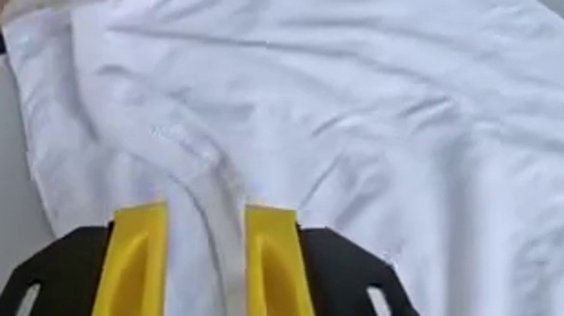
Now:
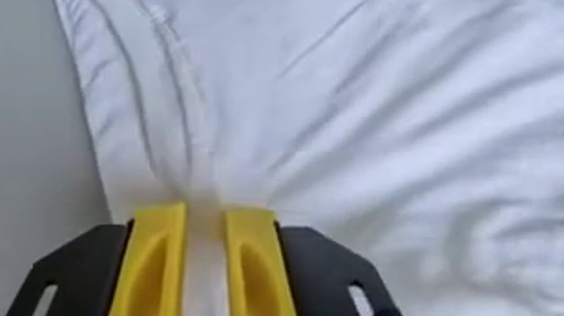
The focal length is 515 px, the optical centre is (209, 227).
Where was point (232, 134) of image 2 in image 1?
out of view
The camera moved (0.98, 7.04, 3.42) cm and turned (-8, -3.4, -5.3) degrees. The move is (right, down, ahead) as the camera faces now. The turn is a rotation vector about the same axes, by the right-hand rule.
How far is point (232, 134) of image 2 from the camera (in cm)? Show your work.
Same point in image 1: out of view, so can't triangulate
Depth ≈ 31.7 cm
